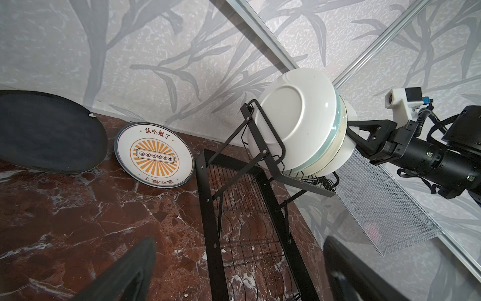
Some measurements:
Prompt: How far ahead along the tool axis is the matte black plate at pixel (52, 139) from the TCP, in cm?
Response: 23 centimetres

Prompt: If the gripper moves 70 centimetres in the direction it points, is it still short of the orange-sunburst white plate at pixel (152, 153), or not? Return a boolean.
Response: false

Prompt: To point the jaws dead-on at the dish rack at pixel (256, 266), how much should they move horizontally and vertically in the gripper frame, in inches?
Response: 2 inches to the right; 15 inches down

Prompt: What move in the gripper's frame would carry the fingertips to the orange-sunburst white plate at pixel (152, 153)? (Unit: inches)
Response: 9 inches to the left; 5 inches down; 13 inches forward

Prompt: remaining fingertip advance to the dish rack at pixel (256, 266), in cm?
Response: 21 centimetres

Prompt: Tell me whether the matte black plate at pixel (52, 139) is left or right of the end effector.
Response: left

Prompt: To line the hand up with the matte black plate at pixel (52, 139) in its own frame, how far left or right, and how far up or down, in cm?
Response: 34 centimetres to the left; 4 centimetres down

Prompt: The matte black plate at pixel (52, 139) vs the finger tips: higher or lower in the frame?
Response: higher

